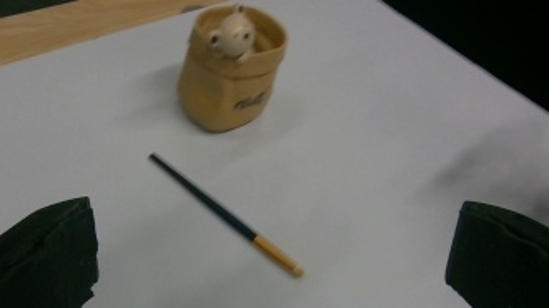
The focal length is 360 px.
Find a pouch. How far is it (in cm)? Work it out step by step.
Pixel: (230, 70)
Edges: (187, 57), (273, 80)
Span in pixels = √((273 − 187)² + (80 − 57)²) = 89 px
Real span ≈ 7.1 cm
Distance = focal length × real span ÷ span in pixels = 360 × 7.1 ÷ 89 = 28.7 cm
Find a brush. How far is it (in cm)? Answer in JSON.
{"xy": [225, 215], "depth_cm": 27.4}
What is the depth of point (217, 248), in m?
0.260
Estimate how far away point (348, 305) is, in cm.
25.6
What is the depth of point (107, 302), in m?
0.226
